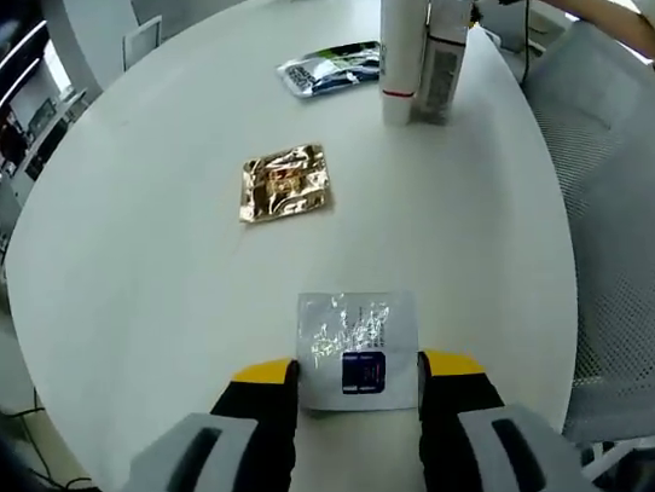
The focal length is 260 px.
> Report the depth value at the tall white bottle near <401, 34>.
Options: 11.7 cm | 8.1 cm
11.7 cm
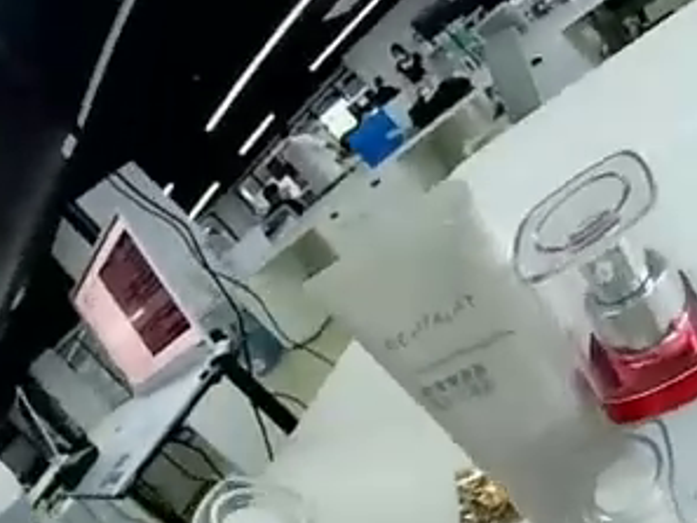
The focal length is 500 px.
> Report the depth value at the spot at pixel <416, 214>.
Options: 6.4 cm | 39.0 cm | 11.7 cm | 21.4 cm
11.7 cm
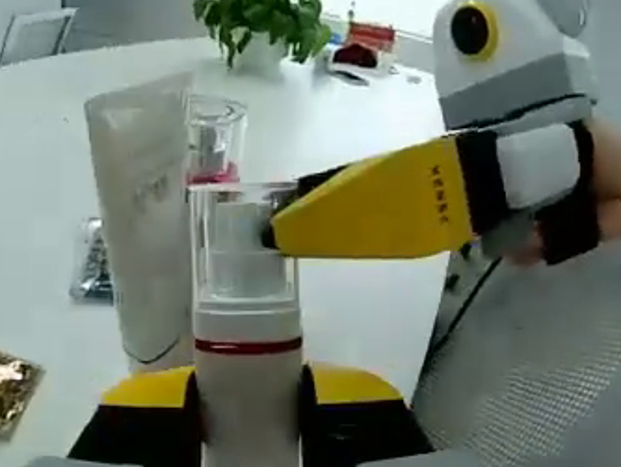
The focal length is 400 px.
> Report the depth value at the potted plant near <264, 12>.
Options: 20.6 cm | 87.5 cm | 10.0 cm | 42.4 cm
87.5 cm
